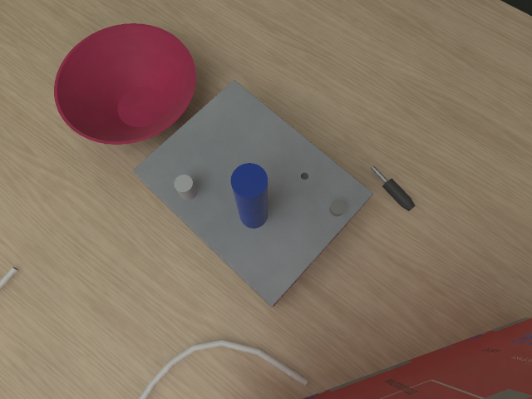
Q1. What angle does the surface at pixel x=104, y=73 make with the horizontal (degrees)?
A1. 48°.

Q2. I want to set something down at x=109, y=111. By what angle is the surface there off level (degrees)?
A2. 47°.

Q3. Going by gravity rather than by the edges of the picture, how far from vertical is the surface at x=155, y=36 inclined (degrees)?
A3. 36°.

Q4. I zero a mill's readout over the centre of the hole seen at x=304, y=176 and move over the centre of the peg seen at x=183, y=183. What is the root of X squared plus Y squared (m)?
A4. 0.08 m.

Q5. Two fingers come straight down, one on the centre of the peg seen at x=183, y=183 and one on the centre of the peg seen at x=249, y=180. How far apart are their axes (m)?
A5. 0.05 m.

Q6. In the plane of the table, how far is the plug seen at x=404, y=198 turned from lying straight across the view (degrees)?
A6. 51°.

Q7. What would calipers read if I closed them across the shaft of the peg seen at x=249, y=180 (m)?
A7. 0.02 m.

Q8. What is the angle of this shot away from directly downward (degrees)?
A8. 18°.

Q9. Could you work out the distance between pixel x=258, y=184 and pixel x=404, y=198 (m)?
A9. 0.16 m.

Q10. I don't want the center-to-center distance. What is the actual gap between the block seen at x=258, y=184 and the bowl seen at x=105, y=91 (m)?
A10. 0.01 m.

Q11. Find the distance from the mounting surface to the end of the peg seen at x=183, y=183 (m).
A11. 0.02 m.

